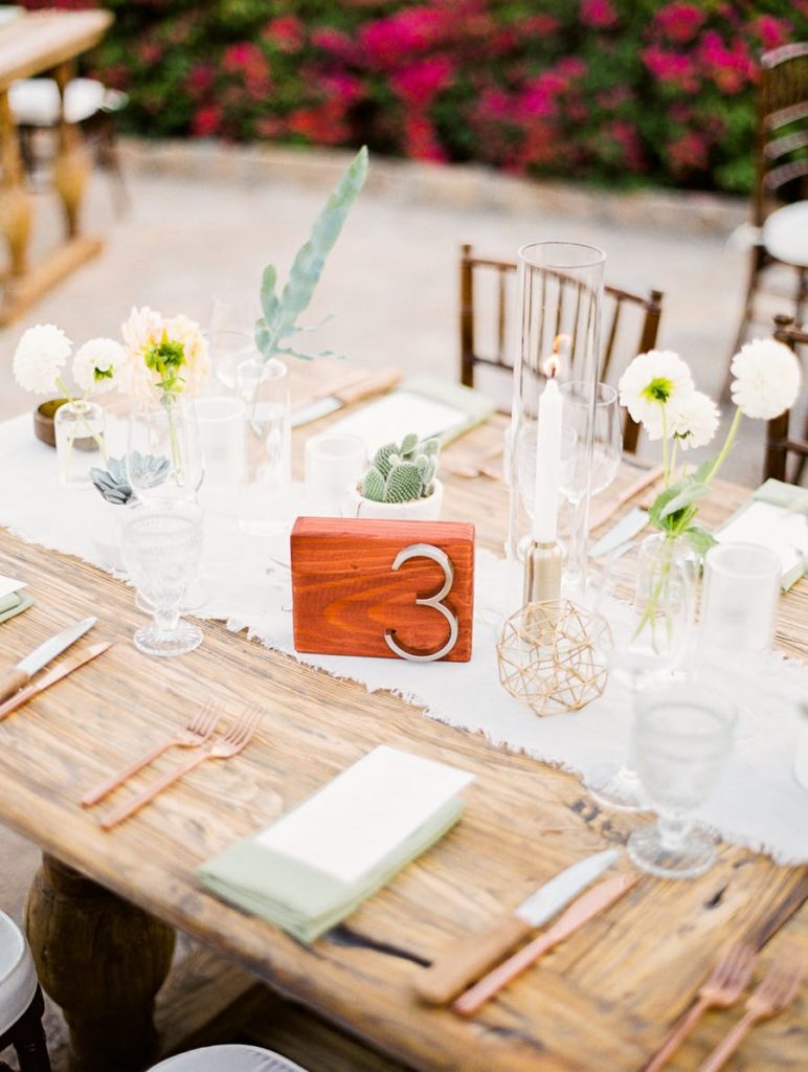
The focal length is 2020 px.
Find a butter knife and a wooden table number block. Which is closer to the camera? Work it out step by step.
Butter knife: at (507, 931), depth ≈ 143.8 cm
Wooden table number block: at (384, 588), depth ≈ 173.9 cm
Comparison: 143.8 < 173.9
Answer: butter knife
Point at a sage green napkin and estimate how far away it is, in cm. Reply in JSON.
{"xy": [348, 854], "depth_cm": 149.7}
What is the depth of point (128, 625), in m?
1.818
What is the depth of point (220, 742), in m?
1.647
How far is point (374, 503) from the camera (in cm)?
183.7
